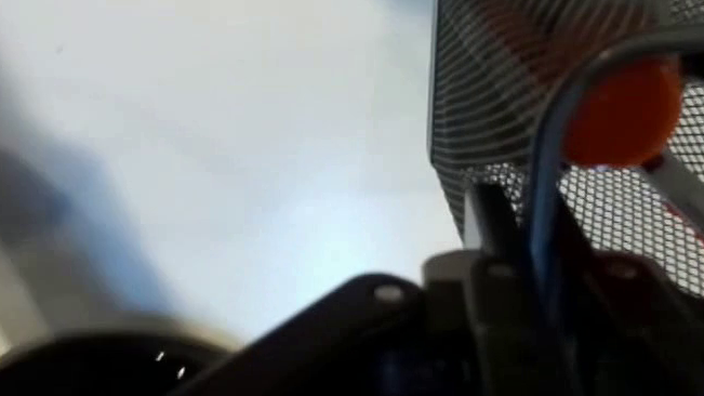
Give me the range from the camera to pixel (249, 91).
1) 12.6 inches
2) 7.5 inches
1)
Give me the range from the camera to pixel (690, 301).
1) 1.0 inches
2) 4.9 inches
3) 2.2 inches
2)
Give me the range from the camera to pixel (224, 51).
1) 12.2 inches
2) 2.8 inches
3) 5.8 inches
1)
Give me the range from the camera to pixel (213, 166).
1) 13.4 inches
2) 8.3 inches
1)
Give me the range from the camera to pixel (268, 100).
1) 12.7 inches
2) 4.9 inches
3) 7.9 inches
1)
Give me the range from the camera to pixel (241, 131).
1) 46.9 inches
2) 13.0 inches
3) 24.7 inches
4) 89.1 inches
2)
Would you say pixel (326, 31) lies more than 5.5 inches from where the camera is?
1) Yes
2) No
1)
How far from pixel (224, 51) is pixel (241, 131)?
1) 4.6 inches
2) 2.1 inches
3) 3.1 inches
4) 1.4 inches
4)
